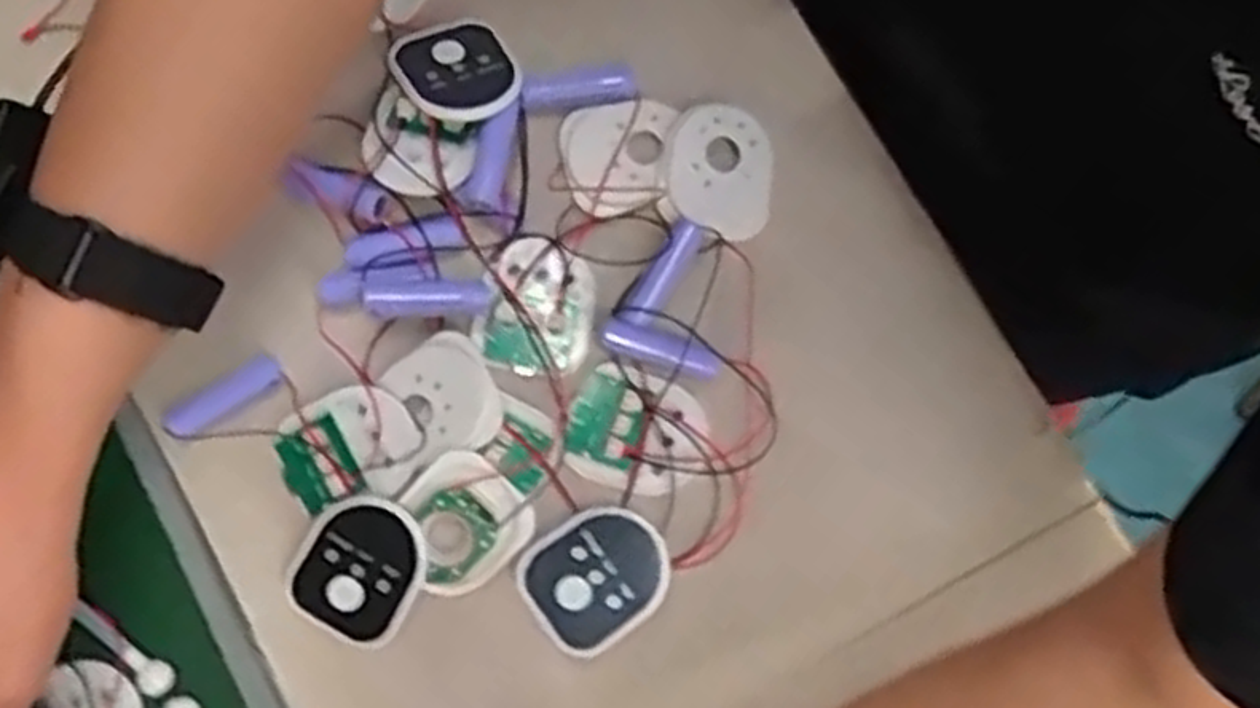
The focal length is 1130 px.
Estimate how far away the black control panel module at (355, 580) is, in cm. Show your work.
Opposite edges: (398, 504), (326, 630)
Real size: about 5.8 cm
Size in the image = sqrt((398 - 326)^2 + (630 - 504)^2) = 145 px
Distance = focal length * real size / size in the image = 1130 * 5.8 / 145 = 45.2 cm
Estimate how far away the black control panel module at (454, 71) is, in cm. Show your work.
Opposite edges: (389, 71), (520, 71)
Real size: about 5.5 cm
Size in the image = 520 - 389 = 131 px
Distance = focal length * real size / size in the image = 1130 * 5.5 / 131 = 47.4 cm
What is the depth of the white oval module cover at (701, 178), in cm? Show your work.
Opposite edges: (726, 104), (726, 240)
Real size: about 5.8 cm
Size in the image = 240 - 104 = 136 px
Distance = focal length * real size / size in the image = 1130 * 5.8 / 136 = 48.2 cm
